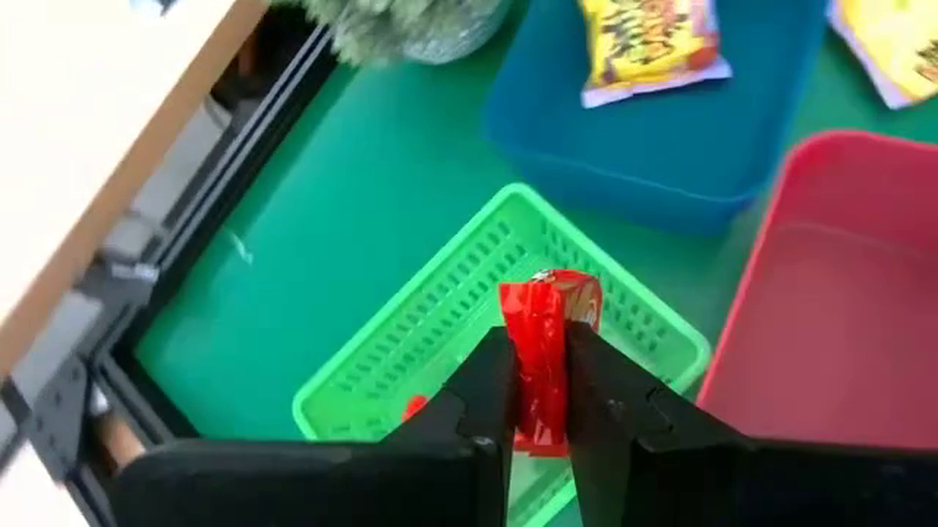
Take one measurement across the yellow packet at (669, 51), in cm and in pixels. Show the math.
Real size ≈ 6.6 cm
Edges: (589, 54), (717, 50)
Size in pixels = sqrt((717 - 589)^2 + (54 - 50)^2) = 128 px
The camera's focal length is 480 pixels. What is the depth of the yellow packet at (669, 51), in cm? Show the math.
Distance = focal length * real size / size in pixels = 480 * 6.6 / 128 = 24.8 cm
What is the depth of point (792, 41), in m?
0.253
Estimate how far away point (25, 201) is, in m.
0.403
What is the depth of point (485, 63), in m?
0.317
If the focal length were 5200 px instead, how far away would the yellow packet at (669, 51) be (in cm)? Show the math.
Distance = focal length * real size / size in pixels = 5200 * 6.6 / 128 = 268.1 cm
